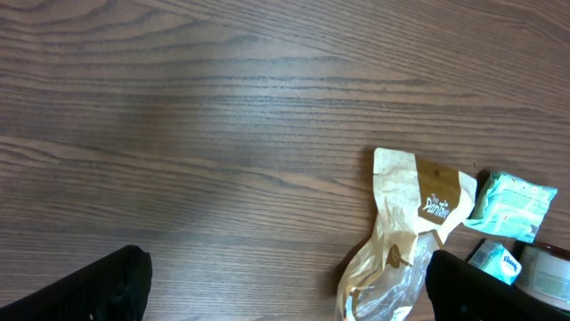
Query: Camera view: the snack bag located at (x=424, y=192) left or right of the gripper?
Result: right
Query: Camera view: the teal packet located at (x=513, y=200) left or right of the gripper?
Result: right
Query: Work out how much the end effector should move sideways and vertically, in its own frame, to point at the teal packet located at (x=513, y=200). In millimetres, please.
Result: right 268 mm; down 117 mm
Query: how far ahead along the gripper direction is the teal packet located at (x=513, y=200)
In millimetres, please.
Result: 212 mm
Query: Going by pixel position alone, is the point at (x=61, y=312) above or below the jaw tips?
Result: below
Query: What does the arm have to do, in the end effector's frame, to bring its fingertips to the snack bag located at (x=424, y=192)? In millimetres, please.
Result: right 134 mm; down 76 mm; forward 166 mm
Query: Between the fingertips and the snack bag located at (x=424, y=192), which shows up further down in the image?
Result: the fingertips
